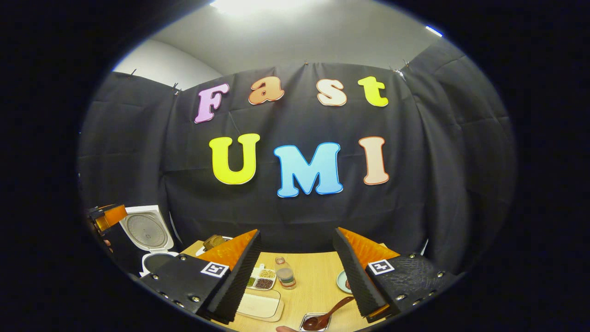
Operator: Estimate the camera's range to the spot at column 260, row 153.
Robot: around 80.0 cm
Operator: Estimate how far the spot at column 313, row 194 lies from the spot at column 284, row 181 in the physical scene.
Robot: around 17.1 cm
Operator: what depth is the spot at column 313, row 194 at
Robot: around 76.5 cm
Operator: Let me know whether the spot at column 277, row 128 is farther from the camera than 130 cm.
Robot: nope
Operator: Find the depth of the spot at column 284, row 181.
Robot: around 77.9 cm
